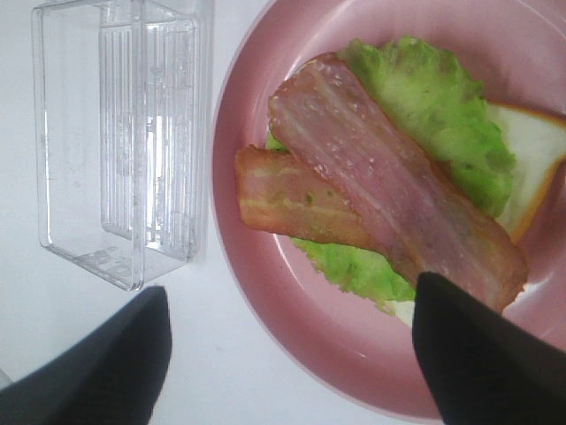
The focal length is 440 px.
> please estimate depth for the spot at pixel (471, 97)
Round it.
17 centimeters
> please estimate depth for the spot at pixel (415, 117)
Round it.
18 centimeters
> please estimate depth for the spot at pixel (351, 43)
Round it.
20 centimeters
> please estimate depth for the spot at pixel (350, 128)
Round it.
20 centimeters
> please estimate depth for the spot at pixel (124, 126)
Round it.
36 centimeters
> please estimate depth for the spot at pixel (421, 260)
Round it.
18 centimeters
